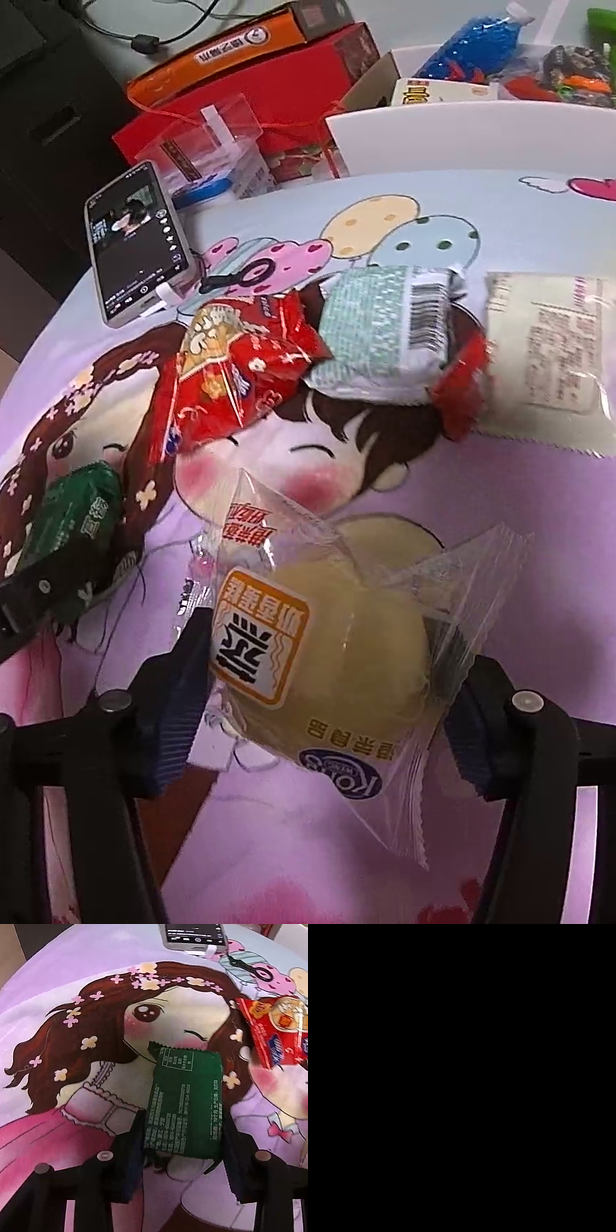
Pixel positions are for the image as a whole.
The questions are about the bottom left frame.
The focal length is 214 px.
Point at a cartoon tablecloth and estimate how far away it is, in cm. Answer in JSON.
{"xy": [8, 1101], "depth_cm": 12.0}
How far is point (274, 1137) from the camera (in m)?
0.146
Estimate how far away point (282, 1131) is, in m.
0.149
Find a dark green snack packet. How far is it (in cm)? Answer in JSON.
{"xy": [185, 1098], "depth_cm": 11.1}
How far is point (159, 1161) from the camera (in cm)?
12.8
